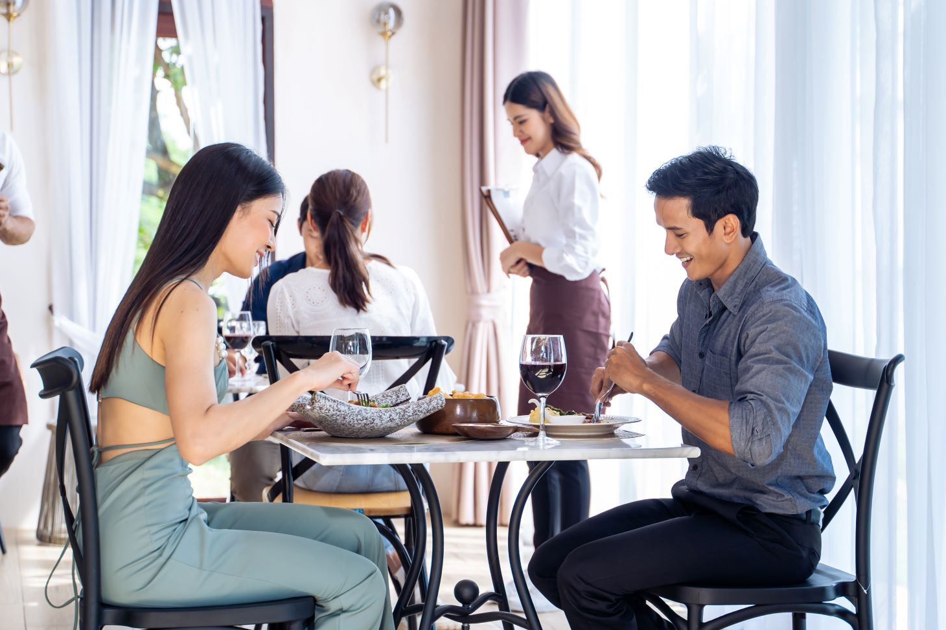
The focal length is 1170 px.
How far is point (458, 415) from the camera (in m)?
2.004
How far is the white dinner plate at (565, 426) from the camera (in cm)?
201.2
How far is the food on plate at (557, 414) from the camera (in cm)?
211.7
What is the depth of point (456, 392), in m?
2.045
